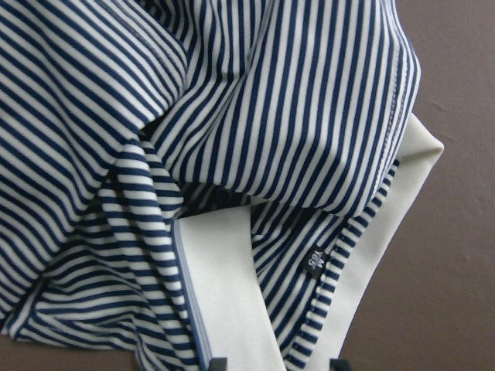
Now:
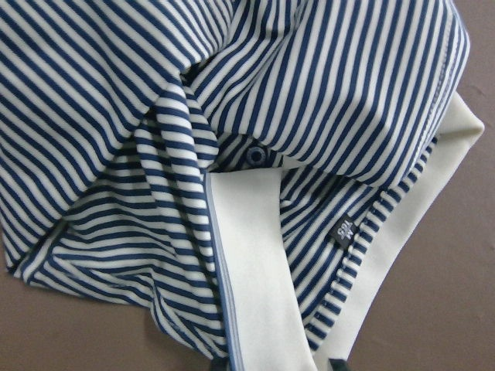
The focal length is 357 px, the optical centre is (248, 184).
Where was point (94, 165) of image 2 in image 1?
[64, 227]
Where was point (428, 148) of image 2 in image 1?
[390, 172]
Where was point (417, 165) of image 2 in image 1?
[381, 189]
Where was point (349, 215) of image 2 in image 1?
[319, 244]
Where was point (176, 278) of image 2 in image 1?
[156, 323]
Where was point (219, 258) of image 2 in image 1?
[191, 305]
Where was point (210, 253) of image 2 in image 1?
[182, 302]
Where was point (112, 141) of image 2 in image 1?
[77, 203]
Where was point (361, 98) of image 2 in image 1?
[315, 137]
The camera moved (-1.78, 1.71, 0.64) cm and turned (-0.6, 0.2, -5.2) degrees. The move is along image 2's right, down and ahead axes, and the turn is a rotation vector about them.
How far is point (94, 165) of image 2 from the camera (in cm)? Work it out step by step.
Same point in image 1: (64, 227)
Lens distortion: small
Corrected for the turn = (64, 227) rotated by (0.6, -0.2, 5.2) degrees = (60, 206)
Shift in y = 206 - 165 = 41 px
Pixels from centre = 206 - 184 = 22 px
Depth = (focal length · move down - pixels from centre · move ahead) / shift = (357 · 1.71 - 22 · 0.64) / 41 = (610.47 - 14.08) / 41 = 596.39 / 41 = 14.5 cm
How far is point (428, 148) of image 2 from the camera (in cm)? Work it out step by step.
Same point in image 1: (390, 172)
Lens distortion: small
Corrected for the turn = (390, 172) rotated by (0.6, -0.2, 5.2) degrees = (389, 181)
Shift in x = 389 - 428 = -39 px
Pixels from centre = 389 - 248 = 141 px
Depth = (focal length · move right - pixels from centre · move ahead) / shift = (357 · (-1.78) - 141 · 0.64) / (-39) = (-635.46 - 90.24) / (-39) = -725.7 / (-39) = 18.6 cm
